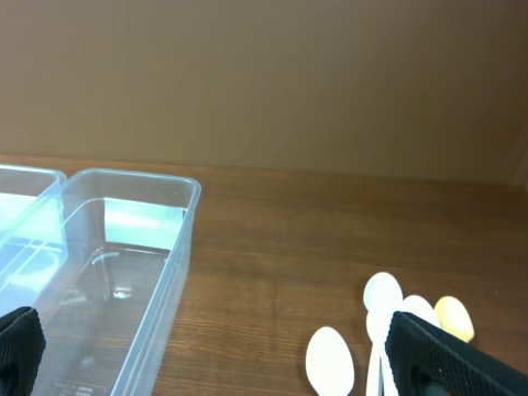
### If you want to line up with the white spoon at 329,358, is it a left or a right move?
right

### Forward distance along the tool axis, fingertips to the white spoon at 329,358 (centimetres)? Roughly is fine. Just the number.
13

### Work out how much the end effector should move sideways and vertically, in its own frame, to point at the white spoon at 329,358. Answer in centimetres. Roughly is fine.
right: 9; down: 17

